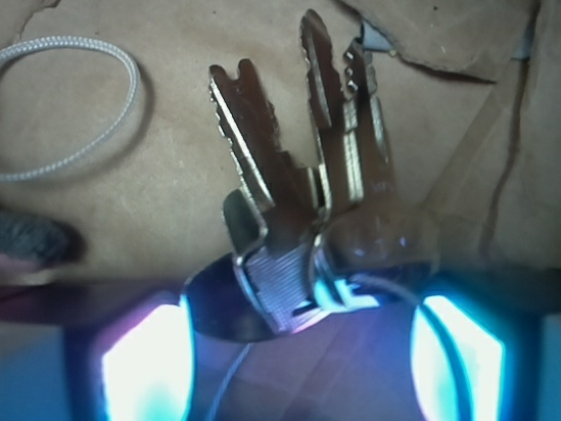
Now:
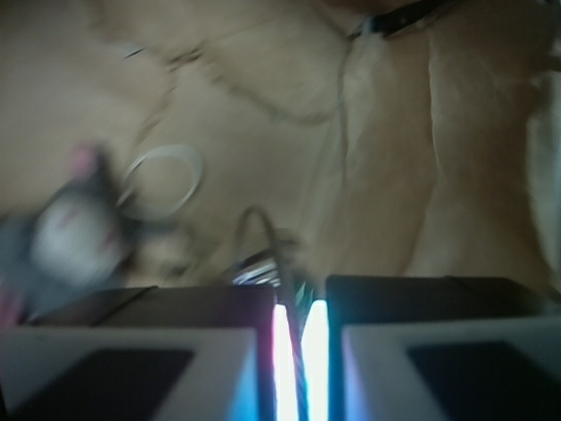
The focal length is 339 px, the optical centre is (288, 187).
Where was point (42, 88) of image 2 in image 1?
out of view
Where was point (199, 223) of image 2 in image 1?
[103, 240]
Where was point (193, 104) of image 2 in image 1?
out of view
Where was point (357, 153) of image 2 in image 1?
[544, 177]
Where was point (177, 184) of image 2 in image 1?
[79, 129]
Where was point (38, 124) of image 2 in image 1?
out of view
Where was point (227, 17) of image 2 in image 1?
out of view
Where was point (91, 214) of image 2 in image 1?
out of view
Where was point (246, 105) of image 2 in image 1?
out of view
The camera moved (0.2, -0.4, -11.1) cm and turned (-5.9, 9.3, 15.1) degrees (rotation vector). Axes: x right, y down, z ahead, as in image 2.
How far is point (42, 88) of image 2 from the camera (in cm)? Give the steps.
Match in image 1: out of view, so can't triangulate
Depth ≈ 14.6 cm
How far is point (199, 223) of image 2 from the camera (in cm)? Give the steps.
Match in image 1: (103, 240)
Lens distortion: small
With the camera's turn undone = (103, 240) rotated by (5.9, -9.3, -15.1) degrees = (47, 266)
Shift in x = 47 - 199 = -152 px
Pixels from centre = 47 - 288 = -241 px
Depth = (focal length * move right - pixels from centre * move ahead) / shift = (339 * 0.2 - (-241) * (-11.1)) / (-152) = (67.8 - 2675.1) / (-152) = -2607.3 / (-152) = 17.2 cm
